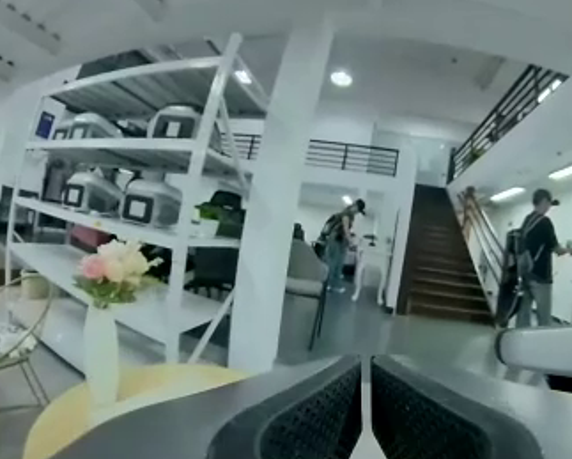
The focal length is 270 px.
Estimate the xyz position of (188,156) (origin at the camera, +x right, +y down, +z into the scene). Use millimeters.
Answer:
(-555, -400, 1513)

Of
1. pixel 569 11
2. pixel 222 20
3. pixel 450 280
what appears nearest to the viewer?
pixel 569 11

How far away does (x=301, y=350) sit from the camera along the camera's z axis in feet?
6.143

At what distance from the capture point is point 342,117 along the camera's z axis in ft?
23.359

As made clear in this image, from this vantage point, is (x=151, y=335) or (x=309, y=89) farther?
(x=309, y=89)

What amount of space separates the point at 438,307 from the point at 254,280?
8.719 ft

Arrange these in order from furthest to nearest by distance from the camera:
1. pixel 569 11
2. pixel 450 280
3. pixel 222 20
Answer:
pixel 450 280, pixel 222 20, pixel 569 11

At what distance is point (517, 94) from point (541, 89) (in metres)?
0.676

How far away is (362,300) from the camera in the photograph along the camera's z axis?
3582 millimetres

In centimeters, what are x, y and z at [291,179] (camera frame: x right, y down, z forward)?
(2.6, -29.2, 158.8)

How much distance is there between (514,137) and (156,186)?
4.171 m

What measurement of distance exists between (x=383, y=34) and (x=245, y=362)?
230.2 centimetres

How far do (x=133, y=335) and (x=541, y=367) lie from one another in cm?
231.6

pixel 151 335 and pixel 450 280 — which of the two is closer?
pixel 151 335

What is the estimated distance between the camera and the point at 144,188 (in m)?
1.495

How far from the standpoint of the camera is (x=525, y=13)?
107.1 centimetres

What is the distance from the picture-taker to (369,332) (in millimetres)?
2412

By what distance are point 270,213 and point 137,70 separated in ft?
3.670

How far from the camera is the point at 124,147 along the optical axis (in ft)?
4.351

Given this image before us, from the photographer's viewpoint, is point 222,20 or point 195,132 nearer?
point 195,132

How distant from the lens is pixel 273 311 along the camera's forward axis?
1.620 m

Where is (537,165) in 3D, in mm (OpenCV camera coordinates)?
(3972, -1071, 3055)

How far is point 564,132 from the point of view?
6.594ft
